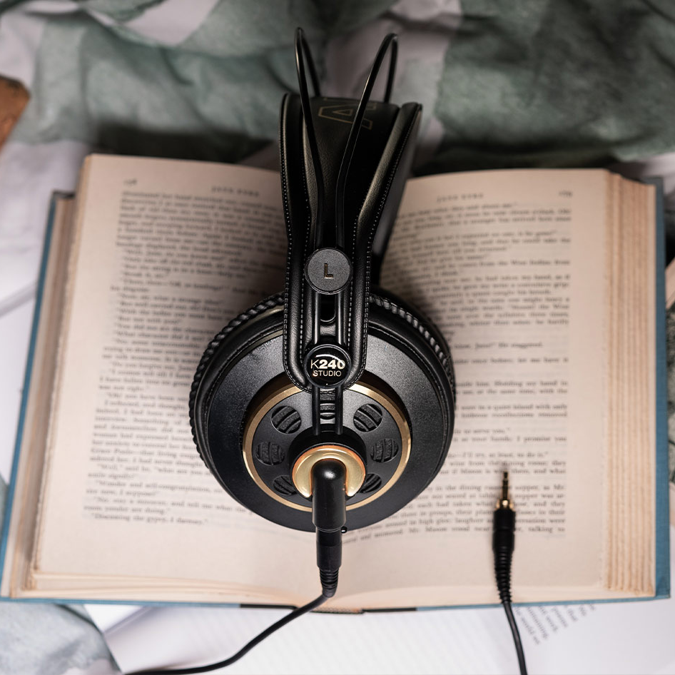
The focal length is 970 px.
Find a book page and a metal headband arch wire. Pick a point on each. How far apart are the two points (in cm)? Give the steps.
Book page: at (147, 372), depth ≈ 46.7 cm
Metal headband arch wire: at (339, 231), depth ≈ 33.6 cm
Difference in the image plane ≈ 11.5 cm
Depth difference = 46.7 - 33.6 = 13.1 cm
Distance = √(difference in the image plane² + depth difference²) = √(11.5² + 13.1²) = 17.4 cm
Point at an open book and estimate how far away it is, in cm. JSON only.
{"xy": [458, 267], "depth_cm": 47.5}
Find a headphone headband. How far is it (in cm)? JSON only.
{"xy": [352, 217], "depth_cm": 34.7}
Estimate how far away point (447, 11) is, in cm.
52.4
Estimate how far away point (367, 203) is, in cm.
35.1
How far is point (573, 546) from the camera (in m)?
0.458
